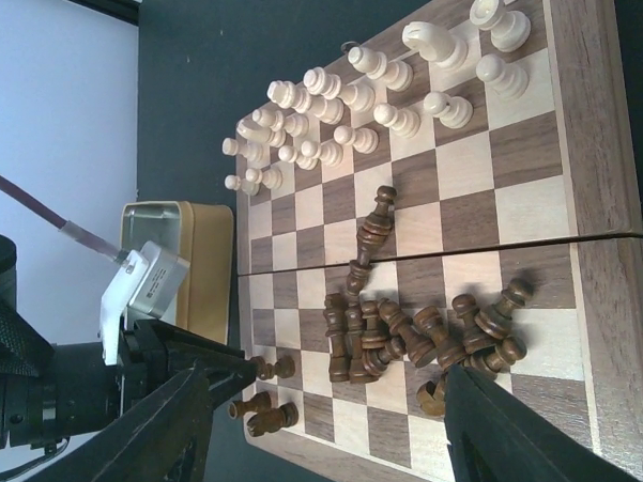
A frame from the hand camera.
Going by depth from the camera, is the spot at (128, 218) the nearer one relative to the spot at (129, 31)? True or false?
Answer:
True
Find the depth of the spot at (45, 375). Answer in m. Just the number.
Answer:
0.240
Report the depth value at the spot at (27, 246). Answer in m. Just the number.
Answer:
0.608
